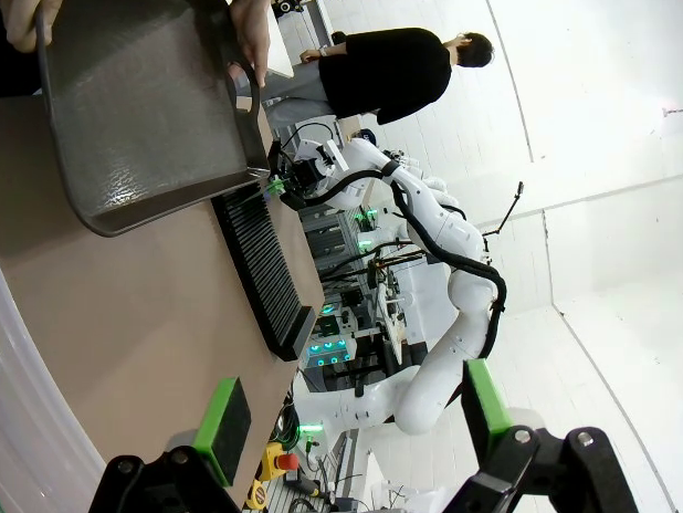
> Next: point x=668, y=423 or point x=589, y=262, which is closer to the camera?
Point x=668, y=423
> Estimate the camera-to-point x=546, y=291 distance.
423cm
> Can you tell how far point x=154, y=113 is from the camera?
37cm
